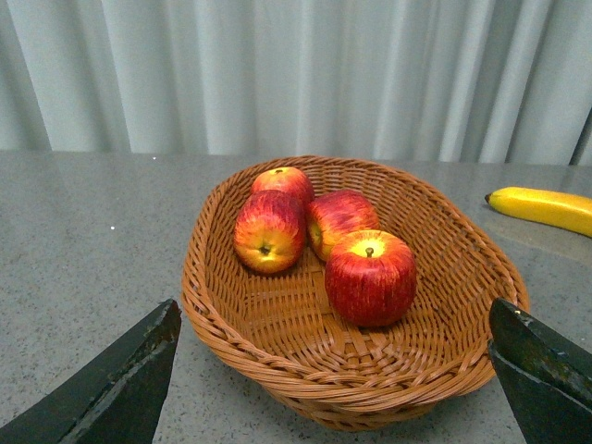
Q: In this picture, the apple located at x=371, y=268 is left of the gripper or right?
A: right
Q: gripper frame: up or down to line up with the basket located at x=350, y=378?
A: down
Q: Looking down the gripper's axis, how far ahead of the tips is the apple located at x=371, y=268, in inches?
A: approx. 4.8 inches
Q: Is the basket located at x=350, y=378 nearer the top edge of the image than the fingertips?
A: no
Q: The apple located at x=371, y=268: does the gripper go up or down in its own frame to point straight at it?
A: down
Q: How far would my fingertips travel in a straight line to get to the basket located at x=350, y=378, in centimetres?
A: approx. 9.5 centimetres
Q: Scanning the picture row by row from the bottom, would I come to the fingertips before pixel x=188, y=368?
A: no
